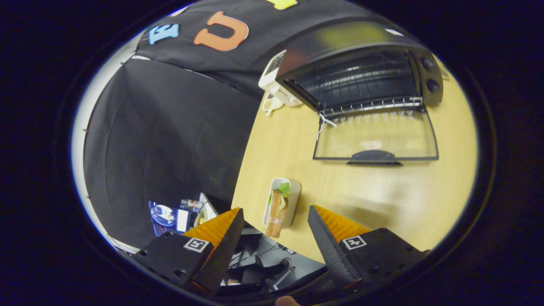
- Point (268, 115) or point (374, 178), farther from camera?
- The more distant is point (268, 115).
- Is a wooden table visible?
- Yes.
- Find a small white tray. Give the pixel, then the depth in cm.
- (293, 189), 31.8 cm
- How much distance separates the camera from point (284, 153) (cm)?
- Looks like 43.3 cm.
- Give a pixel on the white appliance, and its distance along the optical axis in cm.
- (271, 79), 31.9 cm
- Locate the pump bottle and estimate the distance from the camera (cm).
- The camera can't see the pump bottle from here.
